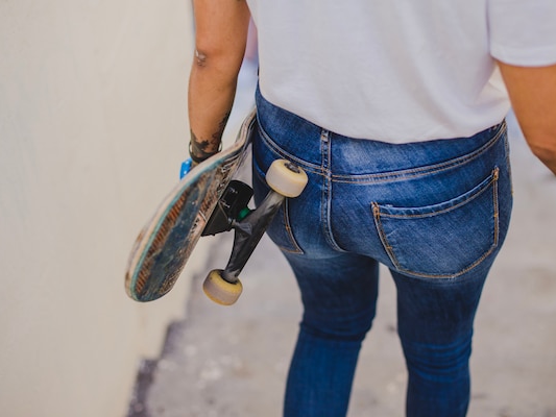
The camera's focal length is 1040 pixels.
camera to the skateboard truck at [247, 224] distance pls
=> Roughly 1373mm from the viewpoint.
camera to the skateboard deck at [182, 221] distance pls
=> Roughly 1288mm from the viewpoint.
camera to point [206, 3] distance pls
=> Roughly 1313mm from the viewpoint.
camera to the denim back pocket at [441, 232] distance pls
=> Roughly 1304mm from the viewpoint.
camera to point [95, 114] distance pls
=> Roughly 1737mm from the viewpoint.
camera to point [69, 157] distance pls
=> Roughly 1633mm from the viewpoint.
